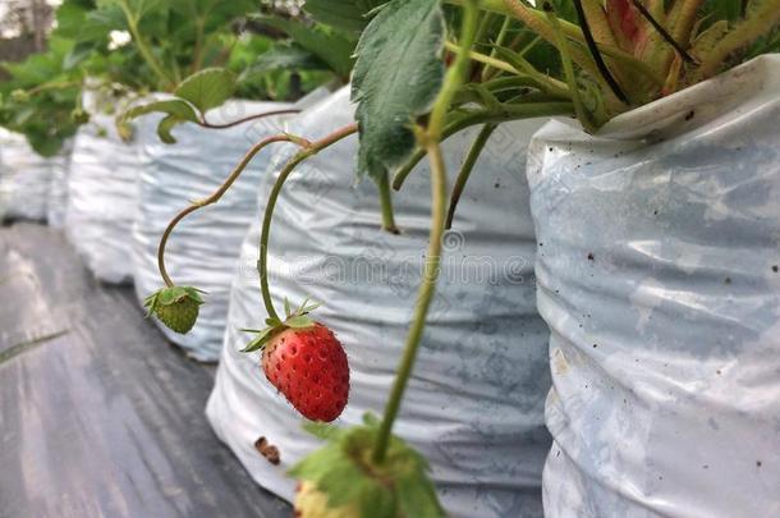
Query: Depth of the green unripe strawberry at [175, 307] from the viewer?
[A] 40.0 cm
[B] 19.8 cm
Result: A
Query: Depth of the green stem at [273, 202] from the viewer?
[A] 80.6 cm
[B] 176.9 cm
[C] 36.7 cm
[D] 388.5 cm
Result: C
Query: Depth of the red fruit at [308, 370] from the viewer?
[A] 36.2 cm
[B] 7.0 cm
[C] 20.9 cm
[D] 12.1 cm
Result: A
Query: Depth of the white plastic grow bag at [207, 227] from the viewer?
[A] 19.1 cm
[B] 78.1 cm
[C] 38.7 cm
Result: B
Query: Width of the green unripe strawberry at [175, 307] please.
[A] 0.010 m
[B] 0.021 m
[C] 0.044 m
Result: B
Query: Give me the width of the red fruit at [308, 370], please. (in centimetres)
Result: 2.6 cm.
